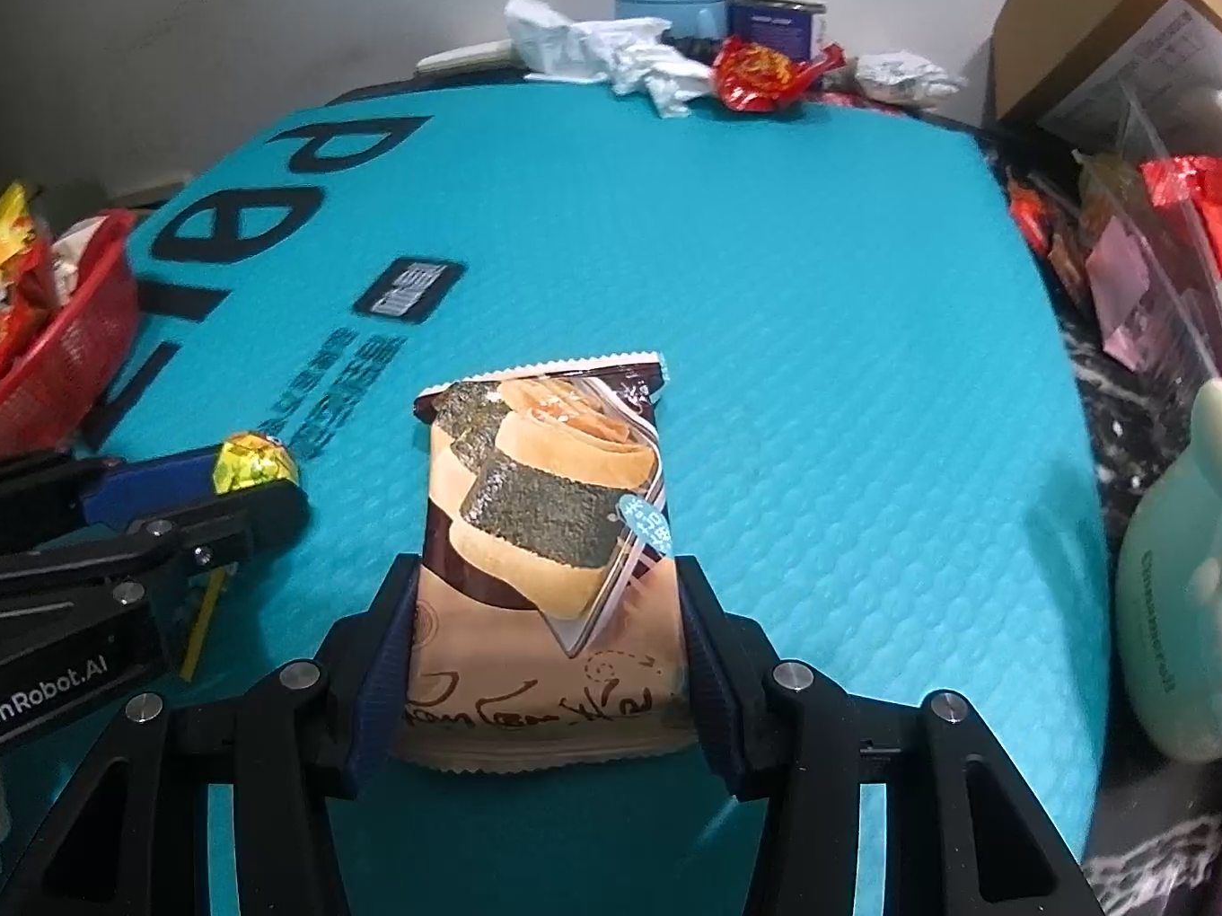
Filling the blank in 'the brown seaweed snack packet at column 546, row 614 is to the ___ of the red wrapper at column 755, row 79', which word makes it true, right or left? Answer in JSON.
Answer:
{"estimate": "left"}
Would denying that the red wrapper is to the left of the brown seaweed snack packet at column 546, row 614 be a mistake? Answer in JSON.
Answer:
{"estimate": "no"}
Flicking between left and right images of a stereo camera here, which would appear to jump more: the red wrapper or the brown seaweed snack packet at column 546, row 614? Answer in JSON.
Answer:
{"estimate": "the brown seaweed snack packet"}
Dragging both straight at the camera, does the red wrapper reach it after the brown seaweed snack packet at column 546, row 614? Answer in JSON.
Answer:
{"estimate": "yes"}
